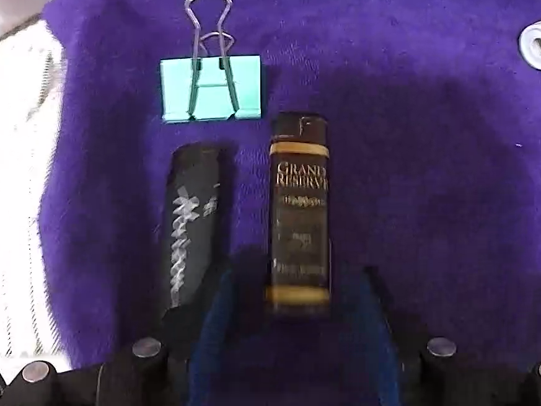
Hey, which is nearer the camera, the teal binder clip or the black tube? the black tube
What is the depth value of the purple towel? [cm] roughly 17.0cm
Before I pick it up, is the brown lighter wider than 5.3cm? no
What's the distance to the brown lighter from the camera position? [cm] roughly 13.8cm
